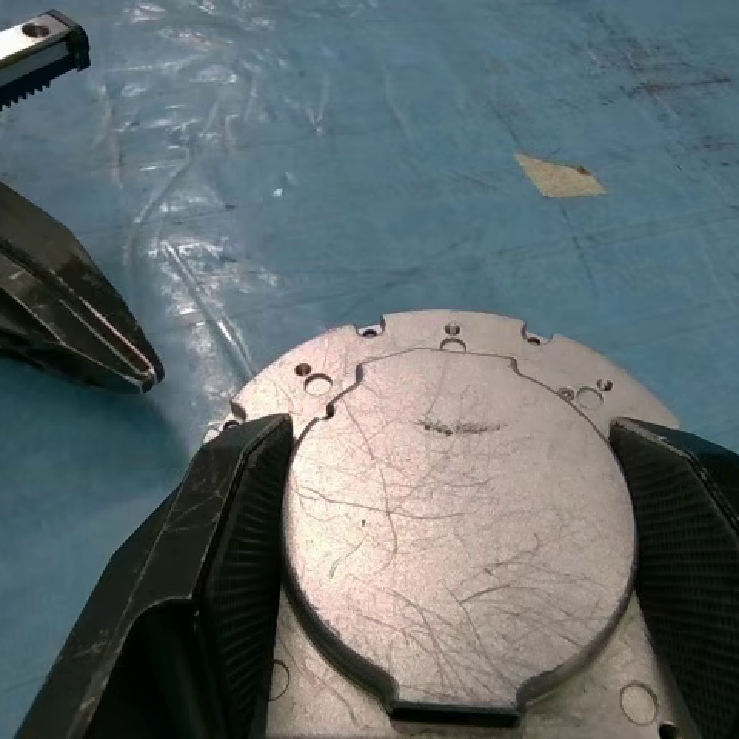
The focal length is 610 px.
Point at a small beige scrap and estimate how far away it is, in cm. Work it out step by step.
Pixel: (559, 180)
Edges: (525, 173), (603, 189)
Size in the image = sqrt((603 - 525)^2 + (189 - 173)^2) = 80 px
Actual size: about 2.8 cm
Distance = focal length * actual size / size in the image = 610 * 2.8 / 80 = 21.4 cm
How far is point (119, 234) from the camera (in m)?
0.186
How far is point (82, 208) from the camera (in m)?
0.191
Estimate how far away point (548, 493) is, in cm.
8.9
